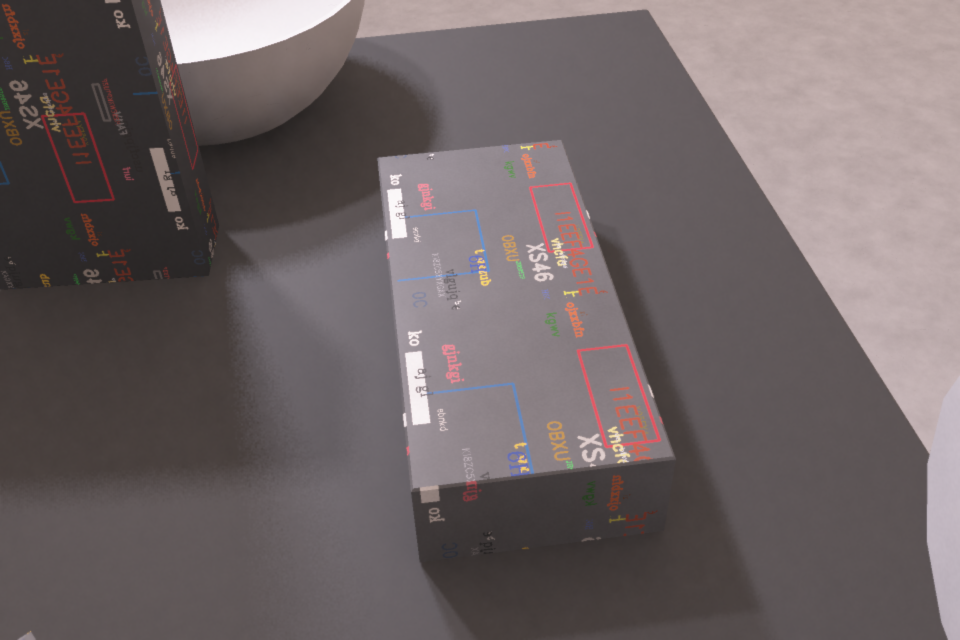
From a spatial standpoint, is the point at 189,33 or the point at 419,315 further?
the point at 189,33

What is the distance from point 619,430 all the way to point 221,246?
0.23m

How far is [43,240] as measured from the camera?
431mm

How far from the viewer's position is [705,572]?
13.02 inches

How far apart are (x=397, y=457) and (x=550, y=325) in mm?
76

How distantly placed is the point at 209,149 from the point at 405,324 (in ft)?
0.73

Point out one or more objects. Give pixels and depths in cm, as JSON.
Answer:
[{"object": "box", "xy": [514, 358], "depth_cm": 35.0}]

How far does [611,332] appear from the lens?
1.176 ft

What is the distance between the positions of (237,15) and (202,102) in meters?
0.15

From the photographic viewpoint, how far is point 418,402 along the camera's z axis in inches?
13.23

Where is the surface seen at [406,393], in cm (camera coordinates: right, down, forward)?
(-2.5, 2.5, 33.9)

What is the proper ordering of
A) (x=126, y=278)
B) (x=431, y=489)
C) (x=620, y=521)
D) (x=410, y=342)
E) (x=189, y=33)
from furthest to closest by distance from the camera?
(x=189, y=33) > (x=126, y=278) > (x=410, y=342) > (x=620, y=521) > (x=431, y=489)

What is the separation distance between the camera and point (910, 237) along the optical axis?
182.0cm

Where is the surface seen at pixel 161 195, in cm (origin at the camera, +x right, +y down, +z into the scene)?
(-13.5, -5.3, 41.9)

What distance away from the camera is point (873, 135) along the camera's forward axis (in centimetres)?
207.2

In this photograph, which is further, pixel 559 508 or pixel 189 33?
pixel 189 33

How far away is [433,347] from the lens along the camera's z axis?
0.35 metres

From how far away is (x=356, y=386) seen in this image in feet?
1.31
